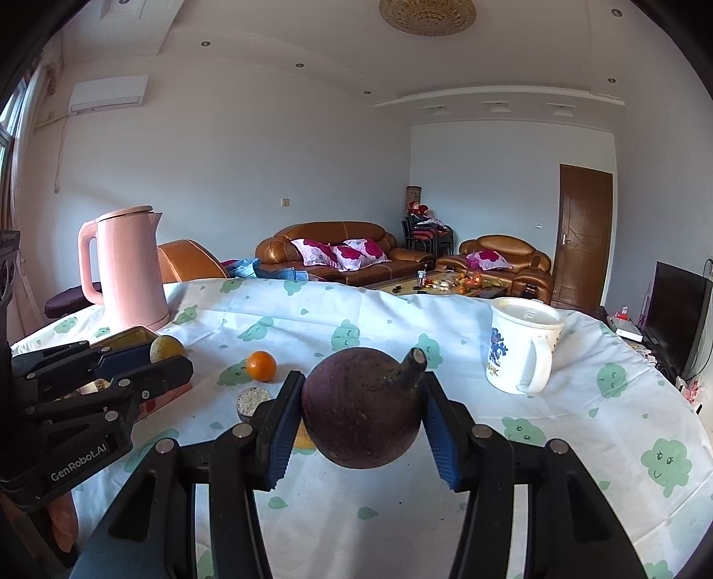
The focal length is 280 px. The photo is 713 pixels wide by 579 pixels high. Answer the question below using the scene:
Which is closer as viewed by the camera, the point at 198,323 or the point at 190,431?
the point at 190,431

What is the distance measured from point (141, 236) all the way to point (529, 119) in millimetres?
4692

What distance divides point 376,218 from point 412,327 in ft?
12.731

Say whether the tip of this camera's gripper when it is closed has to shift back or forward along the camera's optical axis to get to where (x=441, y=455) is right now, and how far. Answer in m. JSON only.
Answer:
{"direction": "back", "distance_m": 0.052}

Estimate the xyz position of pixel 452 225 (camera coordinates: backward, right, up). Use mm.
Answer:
(-4147, 1522, 1331)

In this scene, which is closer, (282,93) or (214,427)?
(214,427)

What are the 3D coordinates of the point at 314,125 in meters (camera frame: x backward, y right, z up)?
(-2.833, -0.557, 2.257)

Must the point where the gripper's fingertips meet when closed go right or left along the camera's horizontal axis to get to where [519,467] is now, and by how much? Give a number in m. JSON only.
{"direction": "right", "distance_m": 0.046}

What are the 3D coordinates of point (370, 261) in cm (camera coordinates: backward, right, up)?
(-299.9, 11.6, 50.3)

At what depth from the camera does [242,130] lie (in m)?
2.214

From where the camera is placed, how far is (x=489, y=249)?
11.228 ft

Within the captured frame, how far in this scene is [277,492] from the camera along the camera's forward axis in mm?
159

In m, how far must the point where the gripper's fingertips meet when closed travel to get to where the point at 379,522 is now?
0.109

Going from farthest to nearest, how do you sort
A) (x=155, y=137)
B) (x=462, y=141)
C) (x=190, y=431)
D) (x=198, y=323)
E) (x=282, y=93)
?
1. (x=462, y=141)
2. (x=282, y=93)
3. (x=155, y=137)
4. (x=198, y=323)
5. (x=190, y=431)

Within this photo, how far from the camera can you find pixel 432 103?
10.281 ft

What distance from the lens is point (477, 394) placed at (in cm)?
28.1

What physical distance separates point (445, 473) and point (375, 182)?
14.003ft

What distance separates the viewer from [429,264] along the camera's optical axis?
11.614 feet

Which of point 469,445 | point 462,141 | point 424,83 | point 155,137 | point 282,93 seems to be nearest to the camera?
point 469,445

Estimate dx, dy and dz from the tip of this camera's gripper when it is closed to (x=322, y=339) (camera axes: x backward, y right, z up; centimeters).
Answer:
(-27.5, -5.7, -1.3)

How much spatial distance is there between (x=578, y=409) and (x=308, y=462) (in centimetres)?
29.0

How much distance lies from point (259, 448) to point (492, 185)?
4501 mm

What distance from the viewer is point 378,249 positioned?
3.286 m

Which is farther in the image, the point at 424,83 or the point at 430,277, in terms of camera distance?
the point at 424,83

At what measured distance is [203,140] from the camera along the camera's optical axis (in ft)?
6.424

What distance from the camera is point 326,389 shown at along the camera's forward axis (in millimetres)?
95

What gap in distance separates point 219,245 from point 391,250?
2215 millimetres
